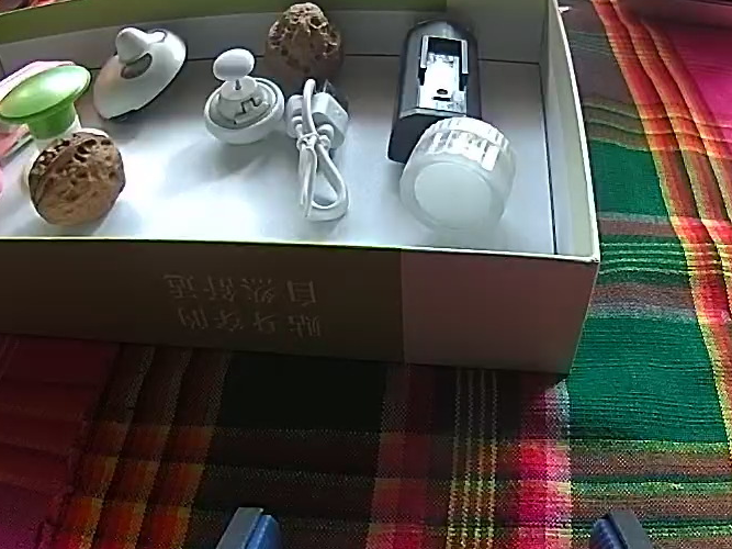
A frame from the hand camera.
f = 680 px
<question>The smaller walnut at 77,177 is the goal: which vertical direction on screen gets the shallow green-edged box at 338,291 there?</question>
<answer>up</answer>
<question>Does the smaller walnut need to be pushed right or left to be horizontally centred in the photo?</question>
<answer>right</answer>
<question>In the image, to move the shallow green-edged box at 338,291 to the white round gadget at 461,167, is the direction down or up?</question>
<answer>up</answer>
